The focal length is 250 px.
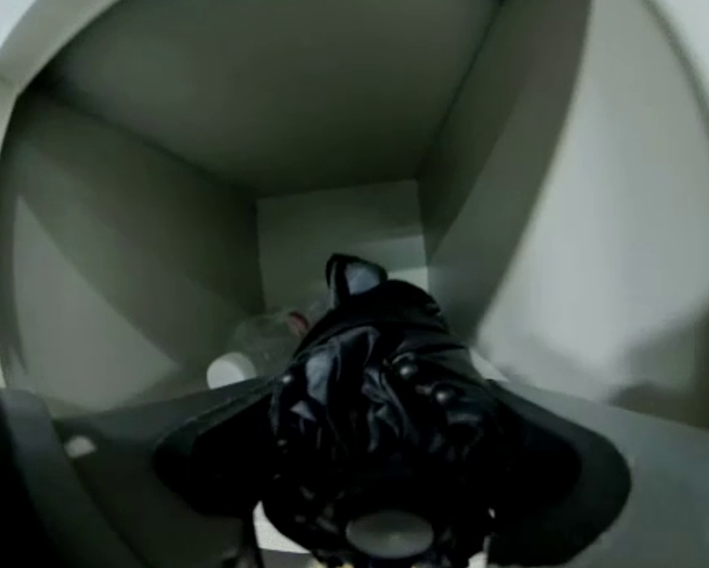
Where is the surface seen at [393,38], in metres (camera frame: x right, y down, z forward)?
(0.020, -0.147, 0.108)

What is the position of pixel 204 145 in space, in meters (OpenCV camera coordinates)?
(-0.156, -0.136, 0.212)

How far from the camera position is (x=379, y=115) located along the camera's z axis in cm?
19.7

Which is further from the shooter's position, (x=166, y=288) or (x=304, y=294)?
(x=304, y=294)

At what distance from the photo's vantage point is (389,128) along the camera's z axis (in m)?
0.220

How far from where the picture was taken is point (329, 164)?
0.300 meters

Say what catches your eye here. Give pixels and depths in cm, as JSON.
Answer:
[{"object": "locker", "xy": [347, 96], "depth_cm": 16.6}]

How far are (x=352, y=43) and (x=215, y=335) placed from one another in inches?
12.64

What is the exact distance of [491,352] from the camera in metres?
0.171

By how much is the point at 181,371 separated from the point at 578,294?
31.6 cm

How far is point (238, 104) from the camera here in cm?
15.8

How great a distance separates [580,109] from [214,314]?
36.2cm

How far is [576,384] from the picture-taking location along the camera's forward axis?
0.080 meters

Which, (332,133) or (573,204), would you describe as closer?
(573,204)

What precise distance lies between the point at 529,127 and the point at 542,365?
0.122 metres

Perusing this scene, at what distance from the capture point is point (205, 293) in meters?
0.280

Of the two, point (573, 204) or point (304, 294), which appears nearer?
point (573, 204)

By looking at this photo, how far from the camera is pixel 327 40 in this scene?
107 millimetres
